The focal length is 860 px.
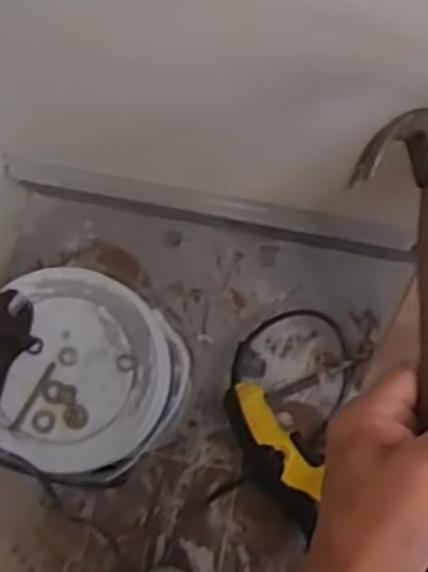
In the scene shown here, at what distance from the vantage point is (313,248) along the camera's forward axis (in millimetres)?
872

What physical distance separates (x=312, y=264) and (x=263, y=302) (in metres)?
0.067

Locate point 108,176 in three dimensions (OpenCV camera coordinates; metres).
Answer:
(-0.101, -0.104, 0.841)

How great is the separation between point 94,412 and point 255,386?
0.697 ft

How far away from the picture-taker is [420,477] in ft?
1.190

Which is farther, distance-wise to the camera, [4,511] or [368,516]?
[4,511]

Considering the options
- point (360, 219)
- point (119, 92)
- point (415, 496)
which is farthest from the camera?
point (360, 219)

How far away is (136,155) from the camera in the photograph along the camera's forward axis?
80.8cm

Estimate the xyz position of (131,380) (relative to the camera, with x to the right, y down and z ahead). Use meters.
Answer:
(-0.067, 0.077, 0.699)

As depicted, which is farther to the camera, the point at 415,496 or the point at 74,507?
the point at 74,507

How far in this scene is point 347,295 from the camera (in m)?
0.881

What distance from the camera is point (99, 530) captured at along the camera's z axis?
0.857 metres

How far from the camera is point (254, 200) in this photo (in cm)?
83.0

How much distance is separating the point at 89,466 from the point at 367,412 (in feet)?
1.202

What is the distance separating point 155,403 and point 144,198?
234mm

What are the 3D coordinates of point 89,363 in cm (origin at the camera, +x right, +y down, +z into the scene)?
(-10.3, 6.4, 70.9)

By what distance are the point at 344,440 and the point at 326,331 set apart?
0.496m

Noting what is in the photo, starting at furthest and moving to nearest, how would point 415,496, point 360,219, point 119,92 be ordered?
point 360,219
point 119,92
point 415,496

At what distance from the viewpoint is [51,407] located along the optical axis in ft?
2.313

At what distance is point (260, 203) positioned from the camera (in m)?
0.833

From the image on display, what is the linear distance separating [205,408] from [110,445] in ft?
0.645

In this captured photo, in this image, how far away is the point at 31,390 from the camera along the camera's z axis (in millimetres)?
705

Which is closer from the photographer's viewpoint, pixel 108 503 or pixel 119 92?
pixel 119 92
